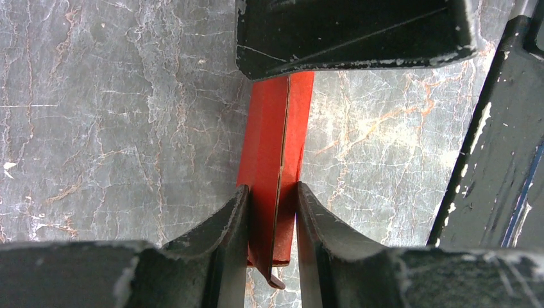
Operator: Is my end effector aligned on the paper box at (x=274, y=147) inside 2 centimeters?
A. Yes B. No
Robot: B.
